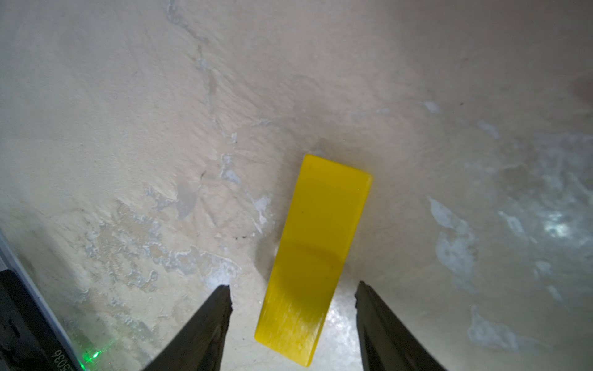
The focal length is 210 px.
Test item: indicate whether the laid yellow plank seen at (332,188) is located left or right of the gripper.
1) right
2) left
1
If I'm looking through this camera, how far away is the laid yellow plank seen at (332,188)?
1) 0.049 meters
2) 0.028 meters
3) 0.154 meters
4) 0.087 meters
4
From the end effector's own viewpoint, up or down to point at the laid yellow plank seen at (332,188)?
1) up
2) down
1
